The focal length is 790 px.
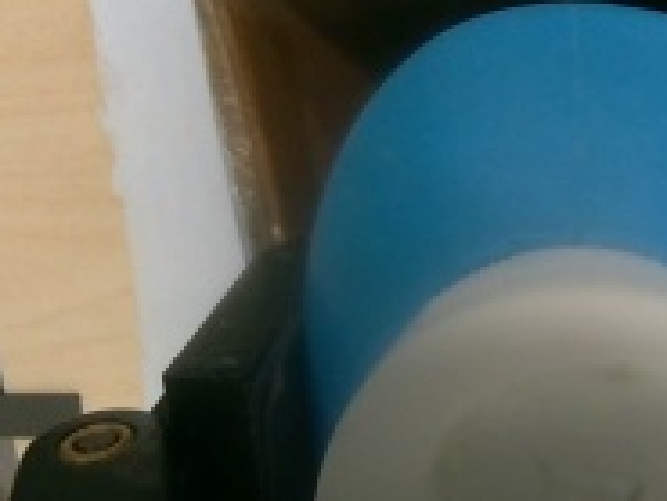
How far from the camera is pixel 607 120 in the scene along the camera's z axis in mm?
75

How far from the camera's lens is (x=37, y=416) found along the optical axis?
0.38 metres

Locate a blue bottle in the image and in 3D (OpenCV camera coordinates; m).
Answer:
(575, 200), at (0.023, -0.005, 0.071)

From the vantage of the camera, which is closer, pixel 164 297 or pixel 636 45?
pixel 636 45

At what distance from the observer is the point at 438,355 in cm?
6.0

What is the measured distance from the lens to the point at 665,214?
70 millimetres

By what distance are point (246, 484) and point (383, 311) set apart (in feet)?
0.07

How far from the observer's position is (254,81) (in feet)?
0.44

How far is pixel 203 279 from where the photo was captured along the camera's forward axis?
32.7 cm

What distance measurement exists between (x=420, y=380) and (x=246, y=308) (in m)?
0.03

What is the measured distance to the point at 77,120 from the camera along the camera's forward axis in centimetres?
35.4

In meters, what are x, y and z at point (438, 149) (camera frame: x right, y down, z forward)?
(0.011, -0.010, 0.079)

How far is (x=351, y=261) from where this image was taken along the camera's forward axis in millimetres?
82

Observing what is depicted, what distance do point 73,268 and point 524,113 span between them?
1.043 ft

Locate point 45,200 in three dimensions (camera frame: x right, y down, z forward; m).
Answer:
(-0.122, -0.022, 0.365)

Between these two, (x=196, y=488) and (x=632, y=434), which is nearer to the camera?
(x=632, y=434)

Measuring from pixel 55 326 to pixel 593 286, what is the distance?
0.35 m

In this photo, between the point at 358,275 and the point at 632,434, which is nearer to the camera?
the point at 632,434
